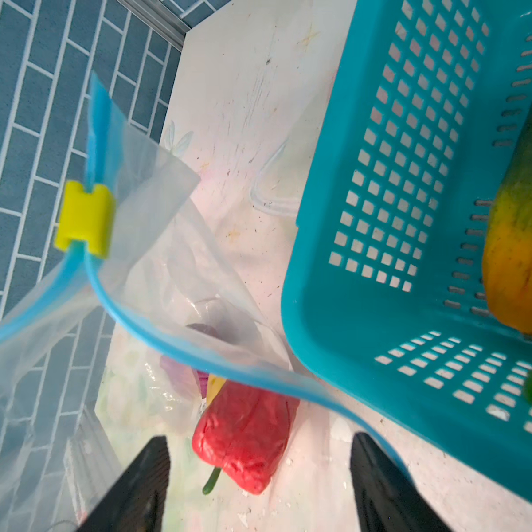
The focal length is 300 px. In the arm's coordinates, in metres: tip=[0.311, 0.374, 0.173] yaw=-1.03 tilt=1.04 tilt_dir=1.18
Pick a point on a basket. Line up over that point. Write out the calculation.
Basket: pixel (328, 285)
Spot straight below the gripper: (419, 410)
Offset right in the picture ~ -0.007 m
Offset up in the picture ~ 0.065 m
Picture right, in the arm's axes = (cos(yaw), sin(yaw)) = (cos(-1.03), sin(-1.03)) = (0.515, -0.857)
Picture up, in the arm's axes = (-sin(yaw), cos(yaw)) = (0.857, 0.515)
Move = offset right * picture right + offset up * picture up = -0.007 * (0.515, -0.857) + 0.065 * (0.857, 0.515) = (0.052, 0.039) m
Goal = tip + move = (0.311, 0.374) + (0.052, 0.039) = (0.363, 0.413) m
Length of the move = sqrt(0.052**2 + 0.039**2) = 0.065 m
Already lined up (within 0.02 m)? 0.065 >= 0.02, so no
